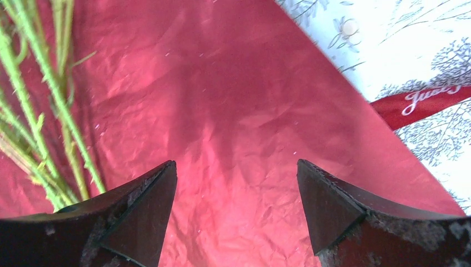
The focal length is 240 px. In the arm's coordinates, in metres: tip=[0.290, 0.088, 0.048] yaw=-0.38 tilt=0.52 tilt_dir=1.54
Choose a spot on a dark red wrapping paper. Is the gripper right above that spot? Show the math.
Dark red wrapping paper: pixel (211, 90)
Spot straight below the gripper: (248, 137)
Offset right in the image ≈ -0.028 m
Offset up in the image ≈ 0.036 m
Image right, in the arm's axes = (cos(yaw), sin(yaw)) = (cos(-0.38), sin(-0.38)) = (0.929, -0.371)
Image up, in the arm's axes = (-sin(yaw), cos(yaw)) = (0.371, 0.929)
Move = offset right · image right + offset up · image up = -0.028 · (0.929, -0.371) + 0.036 · (0.371, 0.929) = (-0.013, 0.044) m
New position = tip + move = (0.290, 0.088) + (-0.013, 0.044) = (0.277, 0.132) m
Distance to move = √((-0.013)² + 0.044²) = 0.046 m
Lined up (within 0.02 m)? 0.046 ≥ 0.02, so no
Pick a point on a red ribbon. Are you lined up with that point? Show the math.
Red ribbon: pixel (402, 108)
Spot straight below the gripper: (248, 137)
Offset right in the image ≈ 0.103 m
Offset up in the image ≈ 0.029 m
Image right, in the arm's axes = (cos(yaw), sin(yaw)) = (cos(-0.38), sin(-0.38)) = (0.929, -0.371)
Image up, in the arm's axes = (-sin(yaw), cos(yaw)) = (0.371, 0.929)
Move = offset right · image right + offset up · image up = 0.103 · (0.929, -0.371) + 0.029 · (0.371, 0.929) = (0.106, -0.011) m
New position = tip + move = (0.290, 0.088) + (0.106, -0.011) = (0.396, 0.077) m
Distance to move = √(0.106² + (-0.011)²) = 0.107 m
Lined up (within 0.02 m)? 0.107 ≥ 0.02, so no
